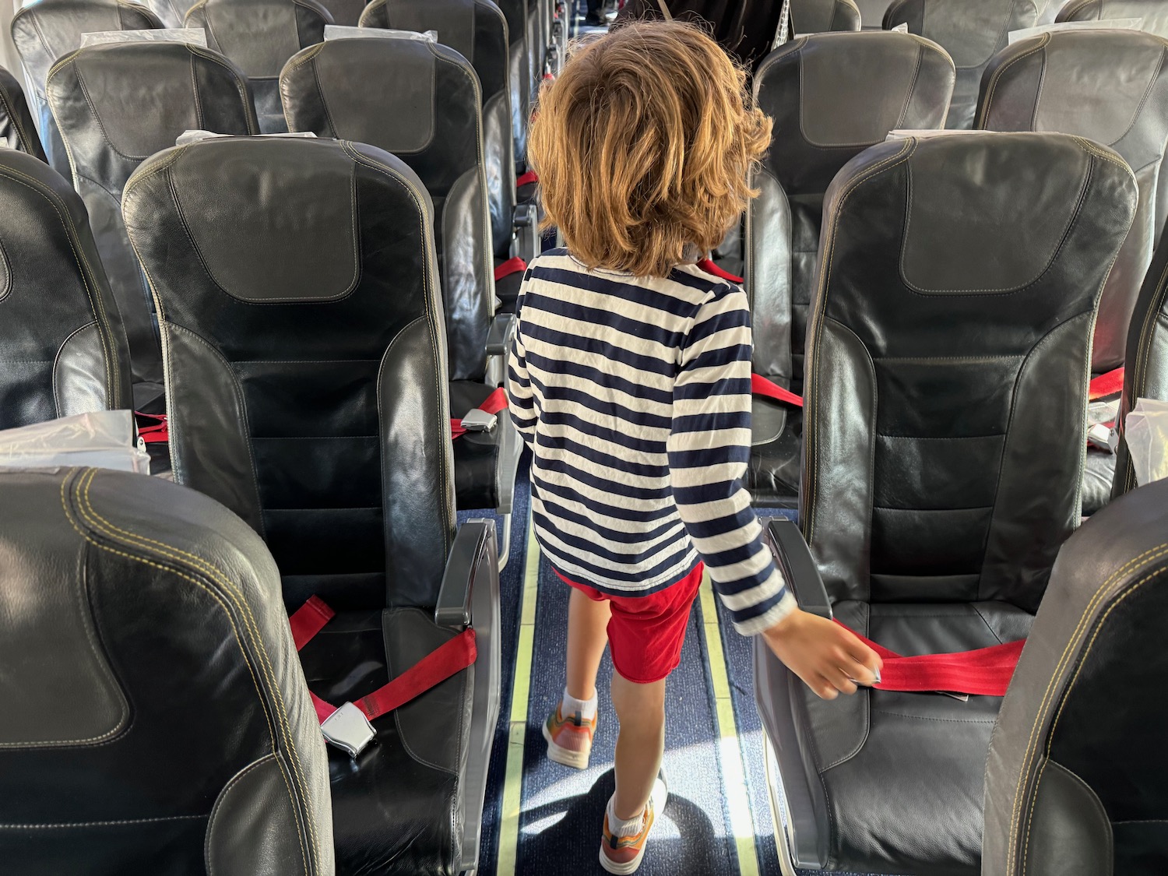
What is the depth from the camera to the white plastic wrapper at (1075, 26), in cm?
189.0
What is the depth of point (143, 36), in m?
1.952
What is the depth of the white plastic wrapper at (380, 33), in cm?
191.3
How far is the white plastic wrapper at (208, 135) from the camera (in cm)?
116.3
